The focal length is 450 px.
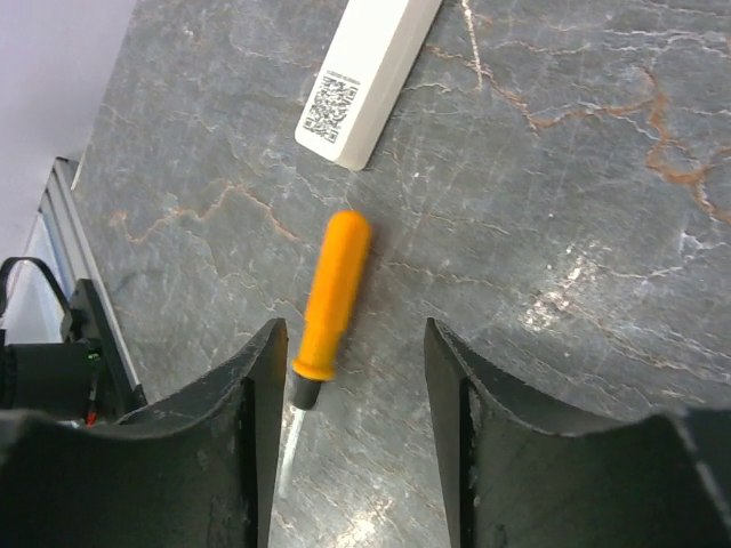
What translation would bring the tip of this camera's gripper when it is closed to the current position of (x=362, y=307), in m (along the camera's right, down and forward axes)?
(0.002, -0.003, 0.052)

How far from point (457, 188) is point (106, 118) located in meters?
0.414

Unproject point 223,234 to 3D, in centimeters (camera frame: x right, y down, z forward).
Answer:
(-8.9, -2.5, 28.2)

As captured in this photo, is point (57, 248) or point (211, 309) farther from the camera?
point (57, 248)

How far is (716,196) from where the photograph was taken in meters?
0.123

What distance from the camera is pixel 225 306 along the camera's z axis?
0.273 metres

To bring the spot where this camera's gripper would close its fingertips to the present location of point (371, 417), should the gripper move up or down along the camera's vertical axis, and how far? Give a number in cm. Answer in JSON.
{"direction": "down", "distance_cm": 4.3}

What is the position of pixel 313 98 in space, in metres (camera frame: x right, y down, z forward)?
(-0.023, -0.081, 0.205)

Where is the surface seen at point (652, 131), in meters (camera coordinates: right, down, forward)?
(0.088, -0.043, 0.134)

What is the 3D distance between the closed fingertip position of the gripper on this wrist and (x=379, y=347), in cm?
4.7

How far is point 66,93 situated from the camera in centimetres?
48.7

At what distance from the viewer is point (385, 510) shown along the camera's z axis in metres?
0.183

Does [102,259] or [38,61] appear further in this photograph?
[38,61]

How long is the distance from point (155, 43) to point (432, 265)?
0.348m

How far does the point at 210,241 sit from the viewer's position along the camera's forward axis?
291mm

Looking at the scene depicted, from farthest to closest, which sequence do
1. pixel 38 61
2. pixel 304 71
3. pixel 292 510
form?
1. pixel 38 61
2. pixel 304 71
3. pixel 292 510

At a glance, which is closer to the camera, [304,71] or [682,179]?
[682,179]

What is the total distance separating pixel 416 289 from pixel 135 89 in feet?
1.177

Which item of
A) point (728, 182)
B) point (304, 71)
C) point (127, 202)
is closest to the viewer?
point (728, 182)

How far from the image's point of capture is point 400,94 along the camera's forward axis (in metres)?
0.200

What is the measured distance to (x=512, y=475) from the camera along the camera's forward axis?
6.5cm

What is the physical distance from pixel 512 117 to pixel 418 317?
0.084 meters

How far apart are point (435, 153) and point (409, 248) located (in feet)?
0.133

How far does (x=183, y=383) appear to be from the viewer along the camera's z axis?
0.296 meters

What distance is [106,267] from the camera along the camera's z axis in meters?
0.403

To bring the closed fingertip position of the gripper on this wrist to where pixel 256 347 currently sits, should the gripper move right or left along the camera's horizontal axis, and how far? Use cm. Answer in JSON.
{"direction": "left", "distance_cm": 2.7}
